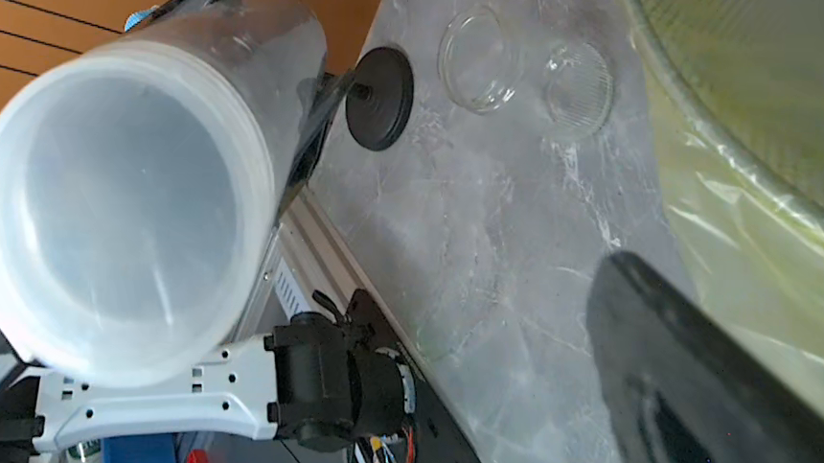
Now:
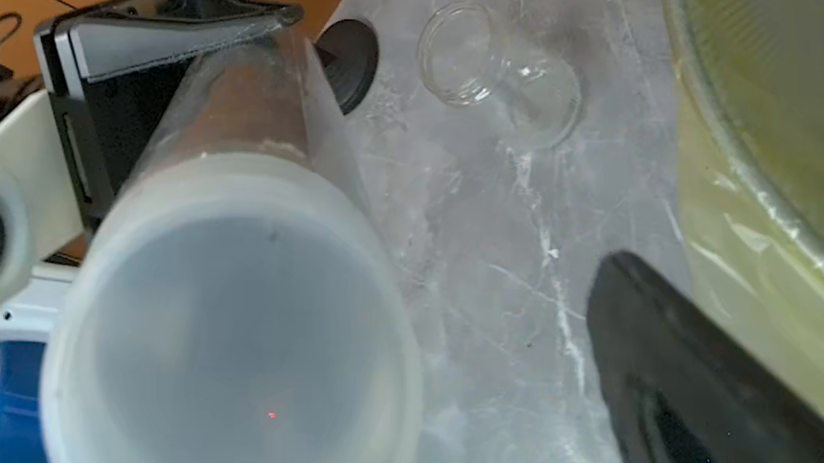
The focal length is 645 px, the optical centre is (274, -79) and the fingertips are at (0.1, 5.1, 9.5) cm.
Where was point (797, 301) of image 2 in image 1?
[773, 245]
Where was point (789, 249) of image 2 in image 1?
[756, 195]
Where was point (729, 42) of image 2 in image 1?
[685, 3]
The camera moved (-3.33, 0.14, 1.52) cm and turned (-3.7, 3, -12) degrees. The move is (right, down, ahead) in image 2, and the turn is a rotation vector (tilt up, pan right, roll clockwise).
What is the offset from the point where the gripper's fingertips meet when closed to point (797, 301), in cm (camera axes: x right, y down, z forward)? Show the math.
In image 1: (773, 245)
Lens distortion: small
Corrected for the turn = (773, 245) rotated by (3.7, -3, 12) degrees = (638, 270)
Shift in x = 638 - 797 = -159 px
Pixels from centre = 638 - 274 = 364 px
Depth = (focal length * move right - pixels from centre * move ahead) / shift = (645 * (-3.33) - 364 * 1.52) / (-159) = (-2147.85 - 553.28) / (-159) = -2701.13 / (-159) = 17.0 cm
Right of the camera: about 13.8 cm
Down from the camera: about 9.4 cm
From the fingertips = (right, down, depth) - fingertips = (13.8, 9.4, 17.0) - (0.1, 5.1, 9.5) = (13.7, 4.3, 7.5) cm
Between the fingers? no
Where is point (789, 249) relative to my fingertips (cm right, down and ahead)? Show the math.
In image 1: (756, 195)
Lens distortion: small
Corrected for the turn = (756, 195) rotated by (3.7, -3, 12) degrees = (635, 223)
Shift in x = 635 - 789 = -154 px
Pixels from centre = 635 - 274 = 361 px
Depth = (focal length * move right - pixels from centre * move ahead) / shift = (645 * (-3.33) - 361 * 1.52) / (-154) = (-2147.85 - 548.72) / (-154) = -2696.57 / (-154) = 17.5 cm
Right of the camera: about 14.0 cm
Down from the camera: about 8.3 cm
From the fingertips = (right, down, depth) - fingertips = (14.0, 8.3, 17.5) - (0.1, 5.1, 9.5) = (13.9, 3.2, 8.0) cm
Between the fingers? no
